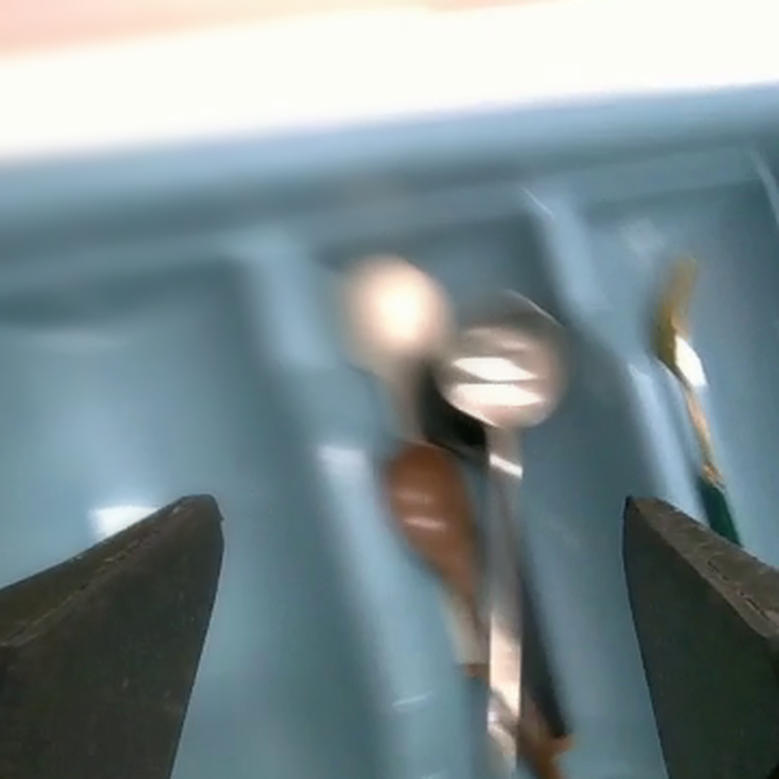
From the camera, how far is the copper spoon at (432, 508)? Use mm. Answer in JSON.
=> {"estimate_mm": 336}
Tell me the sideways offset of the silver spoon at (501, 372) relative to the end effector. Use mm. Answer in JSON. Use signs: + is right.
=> {"right_mm": 27}
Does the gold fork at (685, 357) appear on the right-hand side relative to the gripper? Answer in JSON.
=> {"estimate": true}
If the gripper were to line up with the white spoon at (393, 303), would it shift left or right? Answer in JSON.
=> {"estimate": "left"}
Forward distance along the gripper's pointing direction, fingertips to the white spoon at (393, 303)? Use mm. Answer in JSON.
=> {"estimate_mm": 170}
